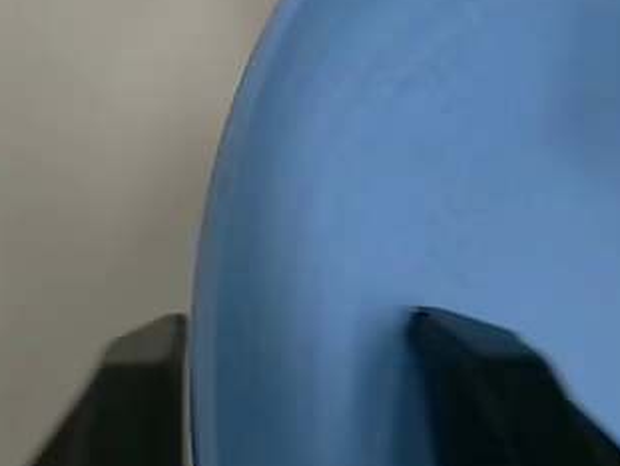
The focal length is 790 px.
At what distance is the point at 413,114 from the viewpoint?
0.377 feet

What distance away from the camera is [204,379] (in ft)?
0.247

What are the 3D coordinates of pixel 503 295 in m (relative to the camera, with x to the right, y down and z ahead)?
(0.028, 0.009, 0.120)

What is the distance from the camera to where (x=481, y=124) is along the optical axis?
12.2cm

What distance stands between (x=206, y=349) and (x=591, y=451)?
3.7 centimetres

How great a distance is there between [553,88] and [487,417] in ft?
0.221

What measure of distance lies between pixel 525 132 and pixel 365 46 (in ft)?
0.104

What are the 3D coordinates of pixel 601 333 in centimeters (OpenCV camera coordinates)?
(4.3, 1.5, 12.2)

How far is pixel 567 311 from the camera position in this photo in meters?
0.122

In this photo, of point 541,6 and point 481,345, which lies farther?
point 541,6

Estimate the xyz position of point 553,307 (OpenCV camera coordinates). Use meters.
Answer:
(0.036, 0.011, 0.122)

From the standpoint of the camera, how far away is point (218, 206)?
0.086 meters

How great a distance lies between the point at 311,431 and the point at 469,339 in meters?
0.021

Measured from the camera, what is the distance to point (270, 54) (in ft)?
0.304

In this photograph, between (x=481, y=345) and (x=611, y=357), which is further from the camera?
(x=611, y=357)

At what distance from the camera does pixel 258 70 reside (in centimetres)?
9.2

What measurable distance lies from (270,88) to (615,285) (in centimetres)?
6.5

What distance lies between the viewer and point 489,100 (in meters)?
0.123

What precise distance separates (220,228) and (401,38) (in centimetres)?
4.4

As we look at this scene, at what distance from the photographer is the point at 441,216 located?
0.381 ft
